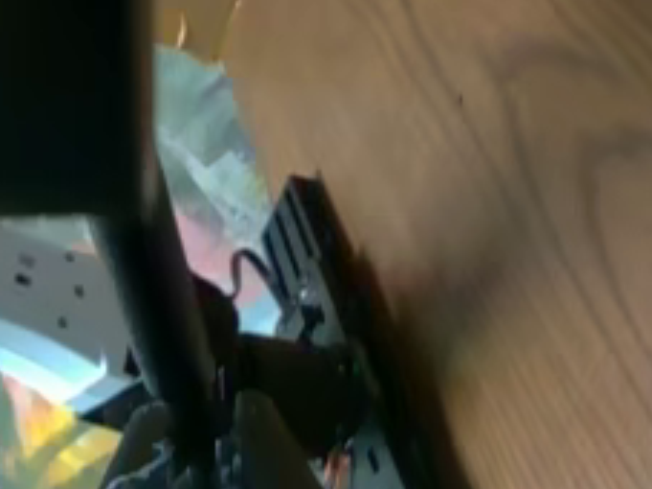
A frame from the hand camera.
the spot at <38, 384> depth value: 43 centimeters
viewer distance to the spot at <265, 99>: 82 centimeters
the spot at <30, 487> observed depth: 136 centimeters
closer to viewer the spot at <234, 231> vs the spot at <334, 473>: The spot at <334, 473>
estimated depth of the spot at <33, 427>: 130 centimeters
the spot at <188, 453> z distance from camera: 8 centimeters
